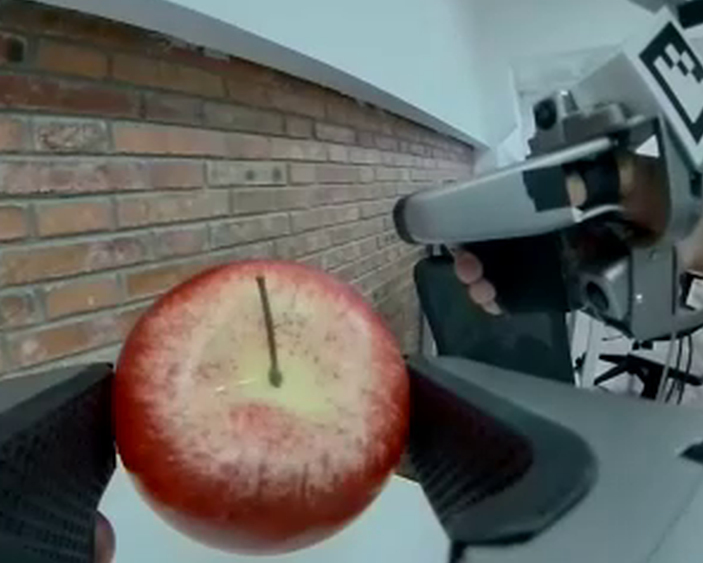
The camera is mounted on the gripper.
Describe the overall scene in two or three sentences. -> A red apple with a pale, yellowish area around its stem is held between two dark gripper jaws in the foreground. A brick wall runs along the left, and on the right there is a grey and black mechanical device with a black-and-white square marker, with someone's fingers visible near it. The background on the right looks like a bright indoor room.
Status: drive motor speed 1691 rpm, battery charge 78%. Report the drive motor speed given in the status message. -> 1691 rpm
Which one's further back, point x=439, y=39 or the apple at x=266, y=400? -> point x=439, y=39
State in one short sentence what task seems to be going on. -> A gripper seems to be picking up or holding an apple.
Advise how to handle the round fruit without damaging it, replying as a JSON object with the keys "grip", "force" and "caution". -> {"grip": "hold it from opposite sides around its widest part", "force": "gentle but firm", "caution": "avoid squeezing hard or pulling on the stem"}
